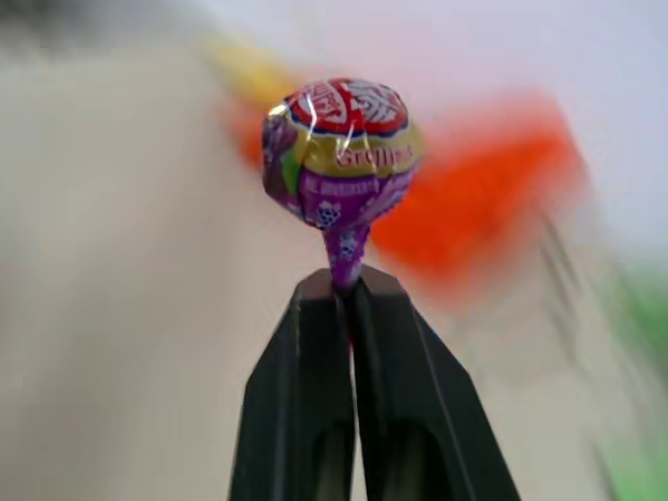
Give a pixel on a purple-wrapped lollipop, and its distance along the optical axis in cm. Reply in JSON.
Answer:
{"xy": [339, 152], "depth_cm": 8.0}

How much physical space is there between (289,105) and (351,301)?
4.0cm

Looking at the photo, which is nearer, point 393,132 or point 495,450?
point 495,450

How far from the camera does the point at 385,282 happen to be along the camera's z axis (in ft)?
0.29

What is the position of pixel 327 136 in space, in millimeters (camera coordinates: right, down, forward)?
(-1, -21, 81)

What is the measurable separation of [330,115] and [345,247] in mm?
25

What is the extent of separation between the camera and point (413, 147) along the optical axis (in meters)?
0.08

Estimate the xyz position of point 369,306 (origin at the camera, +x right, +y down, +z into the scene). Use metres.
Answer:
(0.006, 0.010, 0.079)

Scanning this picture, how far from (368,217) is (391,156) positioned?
1.2 cm

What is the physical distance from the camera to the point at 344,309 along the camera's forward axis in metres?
0.08

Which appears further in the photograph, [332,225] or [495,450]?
[332,225]

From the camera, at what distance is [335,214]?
0.266 feet

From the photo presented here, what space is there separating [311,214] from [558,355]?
0.39 m

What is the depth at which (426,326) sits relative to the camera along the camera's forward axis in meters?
0.08

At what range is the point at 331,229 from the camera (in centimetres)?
8.4

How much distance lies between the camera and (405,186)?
0.09m

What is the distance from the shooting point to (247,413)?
6.3cm
